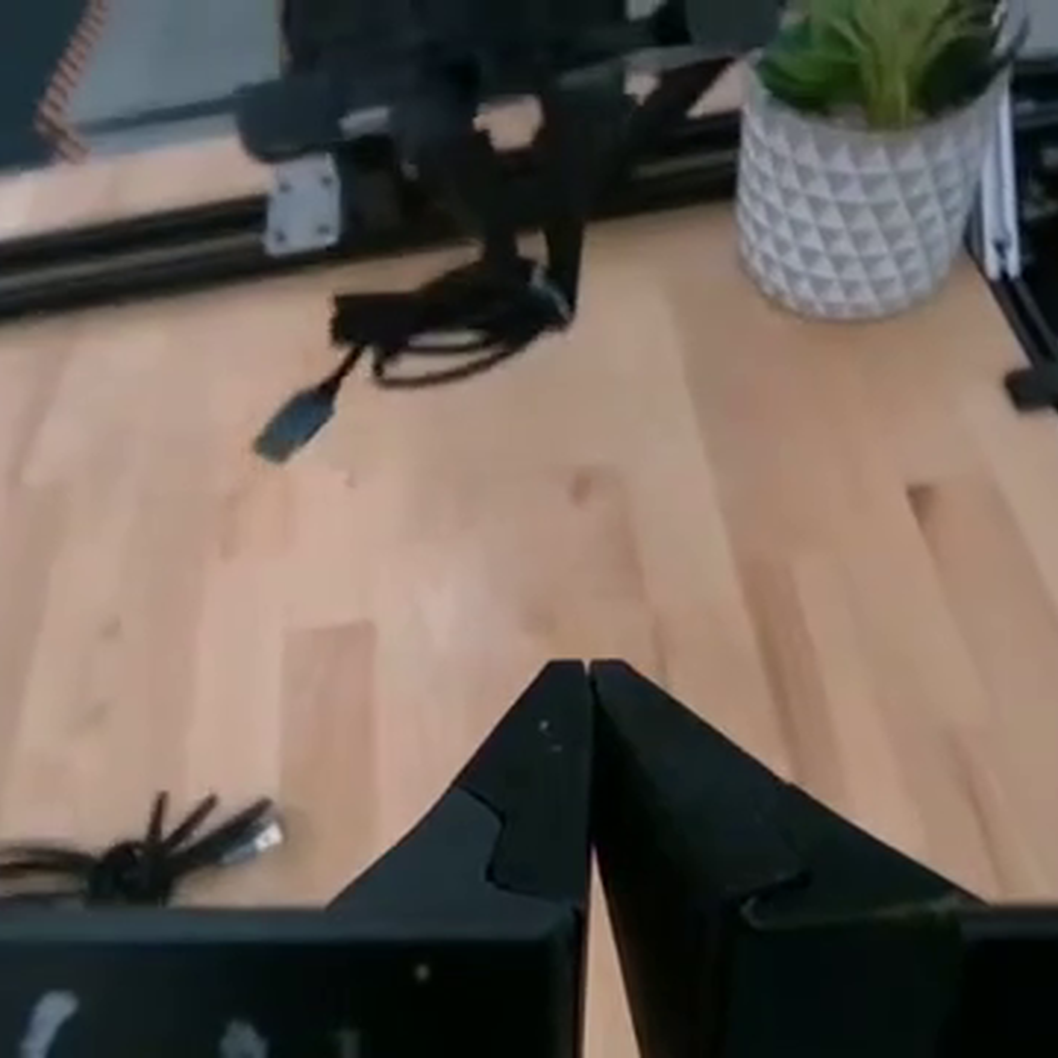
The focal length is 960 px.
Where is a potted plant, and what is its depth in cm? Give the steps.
Pixel: (880, 74)
Edge pixels: (744, 110), (979, 177)
Size in the image = √((979 − 744)² + (177 − 110)²) = 244 px
Real size ≈ 13.0 cm
Distance from the camera = focal length × real size / size in the image = 960 × 13.0 / 244 = 51.1 cm
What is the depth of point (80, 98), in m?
2.52
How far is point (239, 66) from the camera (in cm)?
248.7
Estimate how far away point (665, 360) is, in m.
0.58
